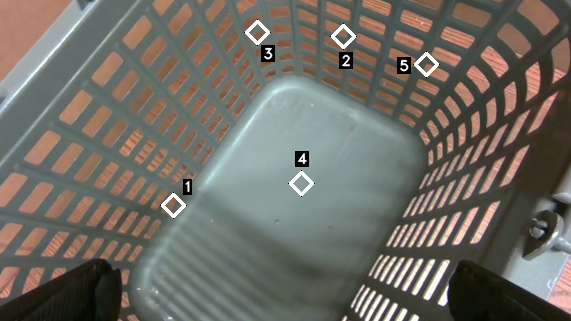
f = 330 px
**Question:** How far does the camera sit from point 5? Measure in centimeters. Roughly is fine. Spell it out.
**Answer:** twenty-six centimetres

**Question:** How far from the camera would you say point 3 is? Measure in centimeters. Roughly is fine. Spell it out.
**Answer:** thirty-two centimetres

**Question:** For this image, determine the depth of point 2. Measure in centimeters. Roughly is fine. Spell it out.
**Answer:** twenty-nine centimetres

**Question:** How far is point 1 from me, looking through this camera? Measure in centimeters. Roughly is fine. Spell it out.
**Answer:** thirty-five centimetres

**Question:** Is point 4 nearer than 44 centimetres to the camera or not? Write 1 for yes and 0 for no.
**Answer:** 1

